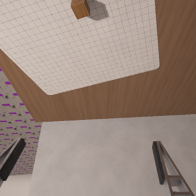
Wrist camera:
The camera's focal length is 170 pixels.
Please find the distance between the block and the gripper's fingertips.
A. 1318 millimeters
B. 224 millimeters
C. 405 millimeters
D. 731 millimeters
B
